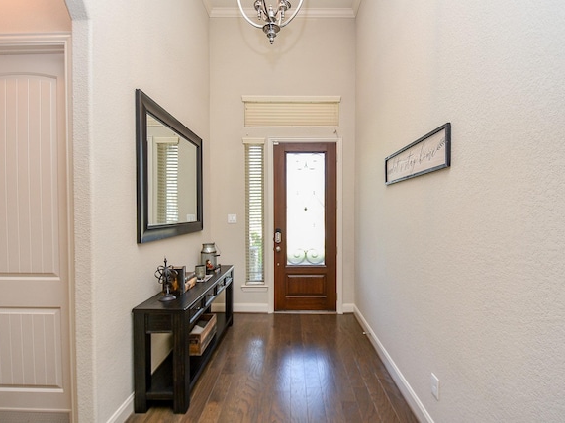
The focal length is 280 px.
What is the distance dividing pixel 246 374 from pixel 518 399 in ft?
6.30

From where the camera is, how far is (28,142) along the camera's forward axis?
5.67 feet

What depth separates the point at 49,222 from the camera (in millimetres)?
1721

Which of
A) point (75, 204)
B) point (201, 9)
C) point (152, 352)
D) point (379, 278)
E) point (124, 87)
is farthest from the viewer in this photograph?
point (201, 9)

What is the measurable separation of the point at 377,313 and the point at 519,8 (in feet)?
8.04

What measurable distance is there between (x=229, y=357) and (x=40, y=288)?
5.31ft

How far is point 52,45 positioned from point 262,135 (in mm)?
2345

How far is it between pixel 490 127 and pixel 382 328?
6.63 feet

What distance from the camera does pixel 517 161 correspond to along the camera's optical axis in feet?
3.31

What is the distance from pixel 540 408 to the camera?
92cm

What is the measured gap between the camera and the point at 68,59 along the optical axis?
1.59 metres

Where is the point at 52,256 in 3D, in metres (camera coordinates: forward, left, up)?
(1.72, 1.39, -0.27)

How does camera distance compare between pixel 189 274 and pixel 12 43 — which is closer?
pixel 12 43

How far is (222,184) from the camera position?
3791mm

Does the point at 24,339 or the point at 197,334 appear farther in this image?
the point at 197,334

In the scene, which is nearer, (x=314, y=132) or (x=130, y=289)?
(x=130, y=289)

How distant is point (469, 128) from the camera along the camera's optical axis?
1.28 metres

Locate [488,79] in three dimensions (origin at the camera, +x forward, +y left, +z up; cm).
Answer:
(115, -86, 55)

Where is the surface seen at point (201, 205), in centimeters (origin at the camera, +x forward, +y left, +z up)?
(336, 97, 8)

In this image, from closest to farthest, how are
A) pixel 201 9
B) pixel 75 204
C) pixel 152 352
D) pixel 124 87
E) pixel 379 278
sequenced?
pixel 75 204, pixel 124 87, pixel 152 352, pixel 379 278, pixel 201 9

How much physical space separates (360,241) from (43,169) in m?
3.03

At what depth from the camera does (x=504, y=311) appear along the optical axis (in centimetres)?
107

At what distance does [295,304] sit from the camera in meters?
3.78
